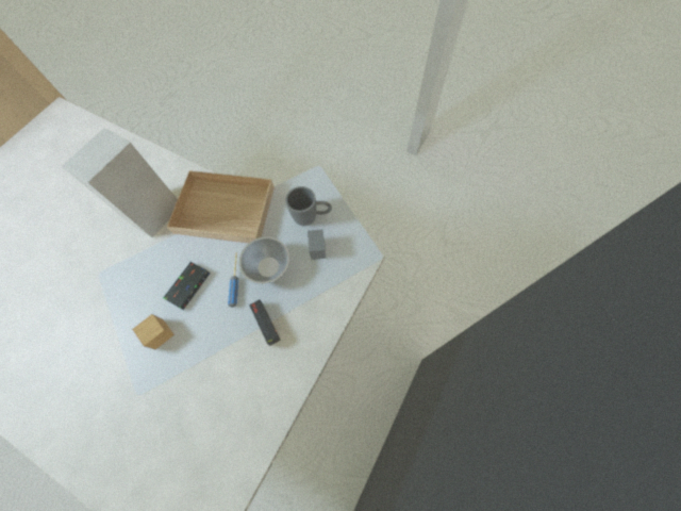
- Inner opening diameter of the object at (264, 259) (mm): 107
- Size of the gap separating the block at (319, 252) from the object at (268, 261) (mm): 45
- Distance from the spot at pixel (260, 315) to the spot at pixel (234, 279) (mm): 113
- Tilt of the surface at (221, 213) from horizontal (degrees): 0
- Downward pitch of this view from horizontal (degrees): 66
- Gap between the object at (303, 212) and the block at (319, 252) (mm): 34
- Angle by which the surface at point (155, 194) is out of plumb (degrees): 0
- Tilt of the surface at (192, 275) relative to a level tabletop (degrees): 0
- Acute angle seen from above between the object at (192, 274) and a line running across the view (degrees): 61
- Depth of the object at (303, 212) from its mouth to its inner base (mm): 77
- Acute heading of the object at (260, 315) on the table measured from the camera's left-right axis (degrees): 61
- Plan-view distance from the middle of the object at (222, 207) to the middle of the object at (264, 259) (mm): 203
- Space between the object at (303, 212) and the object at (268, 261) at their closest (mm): 68
